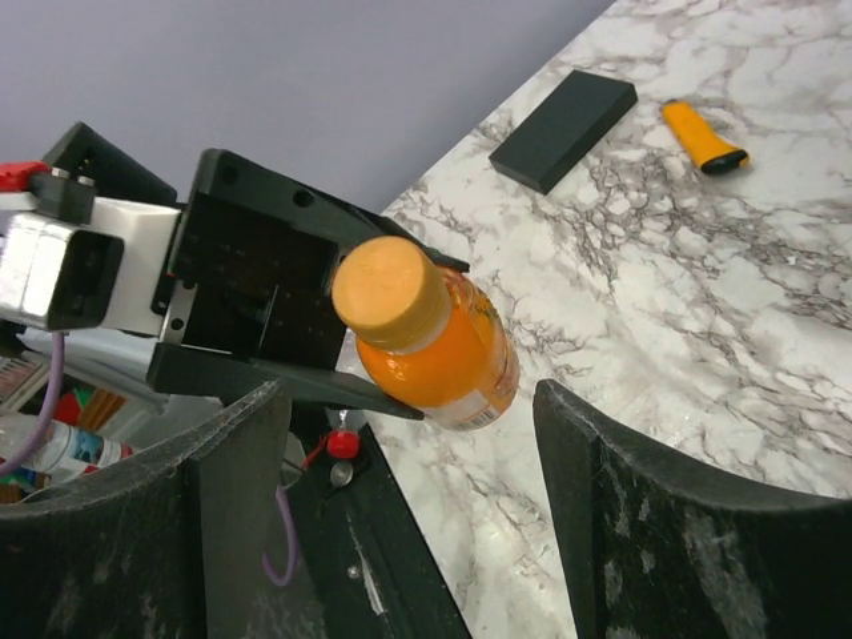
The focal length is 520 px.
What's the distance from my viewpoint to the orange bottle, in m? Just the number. 0.208
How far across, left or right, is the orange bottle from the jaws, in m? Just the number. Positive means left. -0.008
